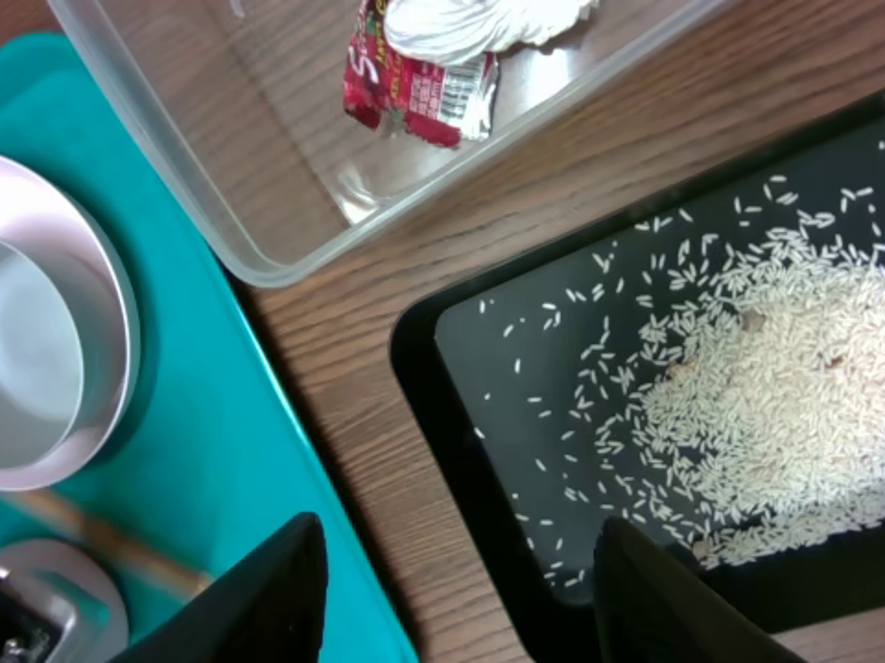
Only counting the approach direction, the teal tray located at (207, 470) is forward of the fingertip plane by 7.8 in.
For alignment with the teal tray located at (207, 470), the direction of travel is left.
